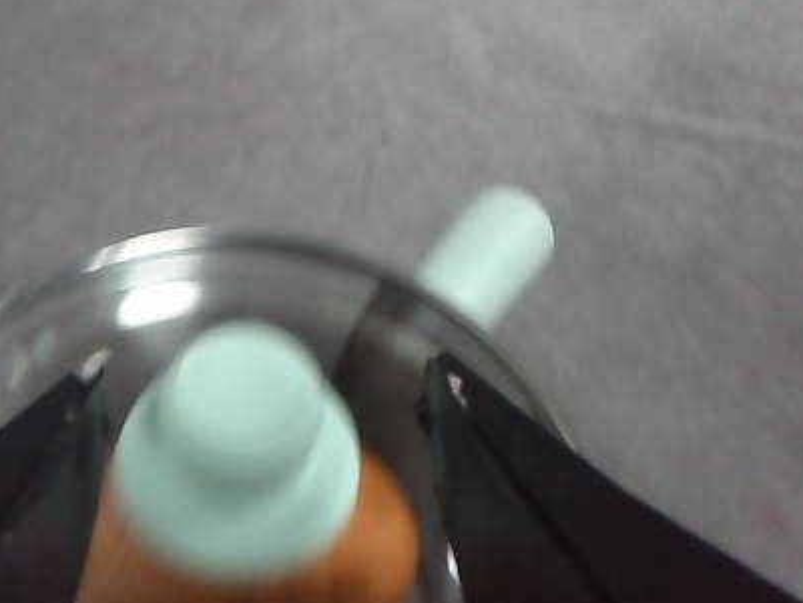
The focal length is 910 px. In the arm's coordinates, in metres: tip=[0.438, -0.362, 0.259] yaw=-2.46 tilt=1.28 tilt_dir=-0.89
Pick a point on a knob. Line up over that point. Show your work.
Knob: at (235, 459)
Where the gripper would land: (271, 574)
Error right in the picture ≈ -0.006 m
Error up in the picture ≈ 0.010 m
Picture right, in the arm's axes = (cos(yaw), sin(yaw)) = (cos(-2.46), sin(-2.46)) = (-0.777, -0.630)
Picture up, in the arm's axes = (-sin(yaw), cos(yaw)) = (0.630, -0.777)
Move = error right × picture right + error up × picture up = -0.006 × (-0.777, -0.630) + 0.010 × (0.630, -0.777) = (0.011, -0.004) m
New position = tip + move = (0.438, -0.362) + (0.011, -0.004) = (0.449, -0.366) m
Distance to move = √(0.011² + (-0.004)²) = 0.012 m
Lined up already (within 0.02 m)? 0.012 < 0.02, so yes
